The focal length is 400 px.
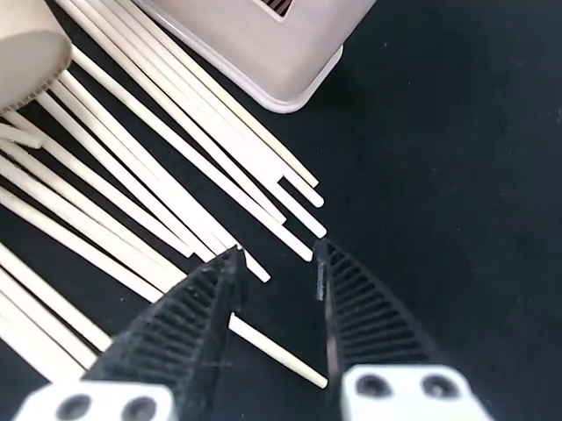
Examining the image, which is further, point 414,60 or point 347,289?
point 414,60

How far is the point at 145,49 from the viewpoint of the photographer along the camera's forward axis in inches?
7.77

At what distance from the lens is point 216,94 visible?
20.2cm

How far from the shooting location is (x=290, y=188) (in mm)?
204

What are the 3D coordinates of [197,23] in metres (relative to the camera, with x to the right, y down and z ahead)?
(-0.038, -0.088, 0.194)

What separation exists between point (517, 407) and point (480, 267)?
0.076m

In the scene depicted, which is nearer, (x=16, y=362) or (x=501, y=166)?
(x=16, y=362)

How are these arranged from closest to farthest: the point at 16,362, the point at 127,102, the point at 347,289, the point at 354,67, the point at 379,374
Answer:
1. the point at 379,374
2. the point at 347,289
3. the point at 16,362
4. the point at 127,102
5. the point at 354,67

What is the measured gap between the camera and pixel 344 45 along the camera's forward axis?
238mm

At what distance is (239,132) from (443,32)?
163 millimetres

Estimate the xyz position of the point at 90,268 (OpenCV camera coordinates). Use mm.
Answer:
(-79, 27, 171)

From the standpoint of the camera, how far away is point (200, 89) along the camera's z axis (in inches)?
7.90

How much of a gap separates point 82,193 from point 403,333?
0.479 feet

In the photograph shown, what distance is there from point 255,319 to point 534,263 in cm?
17.4

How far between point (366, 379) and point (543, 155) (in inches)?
9.93

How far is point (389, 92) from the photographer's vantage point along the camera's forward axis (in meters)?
0.239

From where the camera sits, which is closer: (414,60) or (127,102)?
(127,102)

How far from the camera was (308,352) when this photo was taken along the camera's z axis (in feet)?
0.619

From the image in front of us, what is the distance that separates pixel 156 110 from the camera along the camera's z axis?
7.66 inches

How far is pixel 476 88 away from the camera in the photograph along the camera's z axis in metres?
0.261

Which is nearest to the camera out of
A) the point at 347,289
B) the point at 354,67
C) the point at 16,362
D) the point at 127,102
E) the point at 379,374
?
the point at 379,374

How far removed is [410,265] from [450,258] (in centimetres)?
2.6

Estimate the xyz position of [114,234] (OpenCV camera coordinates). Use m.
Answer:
(-0.071, 0.013, 0.175)
